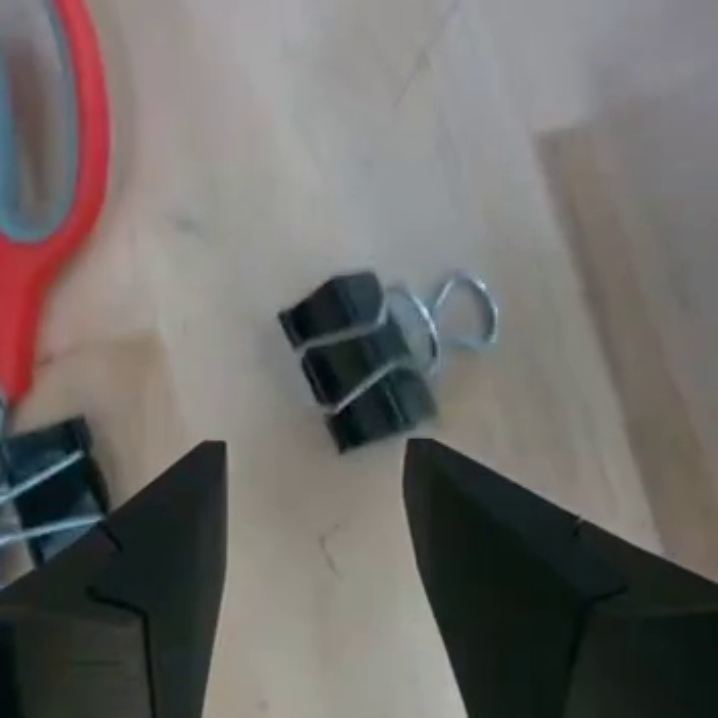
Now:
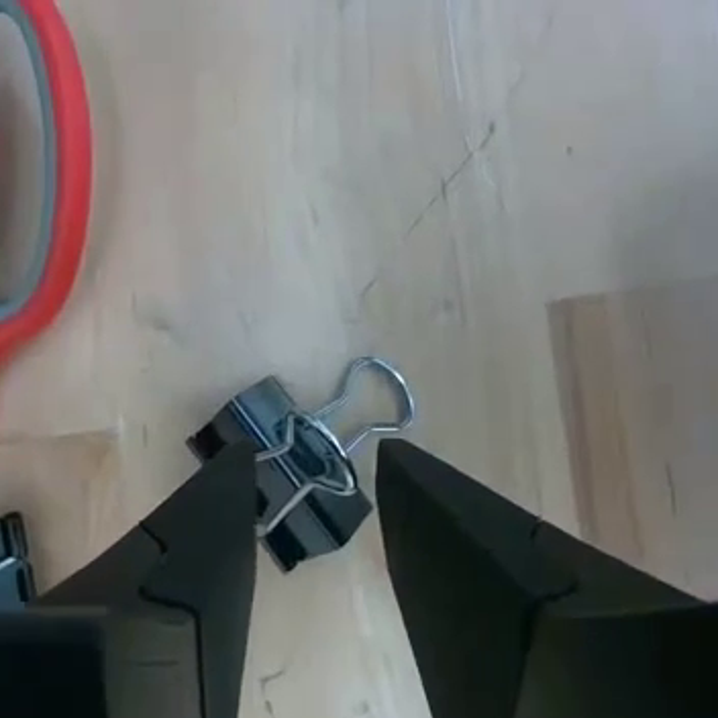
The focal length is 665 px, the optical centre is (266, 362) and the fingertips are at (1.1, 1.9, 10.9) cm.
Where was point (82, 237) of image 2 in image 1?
[106, 157]
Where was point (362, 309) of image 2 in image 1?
[363, 176]
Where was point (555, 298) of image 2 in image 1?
[537, 129]
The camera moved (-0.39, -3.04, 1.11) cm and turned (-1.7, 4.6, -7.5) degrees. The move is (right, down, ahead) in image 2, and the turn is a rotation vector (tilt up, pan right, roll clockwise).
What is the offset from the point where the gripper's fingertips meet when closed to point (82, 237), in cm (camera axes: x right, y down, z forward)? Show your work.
Same point in image 1: (106, 157)
Lens distortion: small
Corrected for the turn = (106, 157) rotated by (1.7, -4.6, 7.5) degrees = (77, 107)
Disparity in y = 107 - 237 = -130 px
Pixels from centre = 107 - 362 = -255 px
Depth = (focal length × move down - pixels from centre × move ahead) / disparity = (665 × (-3.04) - (-255) × 1.11) / (-130) = (-2021.6 - (-283.05)) / (-130) = -1738.55 / (-130) = 13.4 cm
Right of the camera = (x - centre x) × depth / focal length = (82 - 266) × 13.4 / 665 = -3.7 cm
Down from the camera = (y - centre y) × depth / focal length = (237 - 362) × 13.4 / 665 = -2.5 cm
From the fingertips = (right, down, depth) - fingertips = (-3.7, -2.5, 13.4) - (1.1, 1.9, 10.9) = (-4.8, -4.4, 2.5) cm
Would the fingertips close on that exact spot? no
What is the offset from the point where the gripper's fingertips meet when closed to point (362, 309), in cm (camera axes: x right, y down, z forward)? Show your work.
Same point in image 1: (363, 176)
Lens distortion: small
Corrected for the turn = (363, 176) rotated by (1.7, -4.6, 7.5) degrees = (334, 167)
Disparity in y = 167 - 309 = -142 px
Pixels from centre = 167 - 362 = -195 px
Depth = (focal length × move down - pixels from centre × move ahead) / disparity = (665 × (-3.04) - (-195) × 1.11) / (-142) = (-2021.6 - (-216.45)) / (-142) = -1805.15 / (-142) = 12.7 cm
Right of the camera = (x - centre x) × depth / focal length = (362 - 266) × 12.7 / 665 = 1.8 cm
Down from the camera = (y - centre y) × depth / focal length = (309 - 362) × 12.7 / 665 = -1.0 cm
From the fingertips = (right, down, depth) - fingertips = (1.8, -1.0, 12.7) - (1.1, 1.9, 10.9) = (0.7, -2.9, 1.8) cm
Would the fingertips close on that exact spot? no
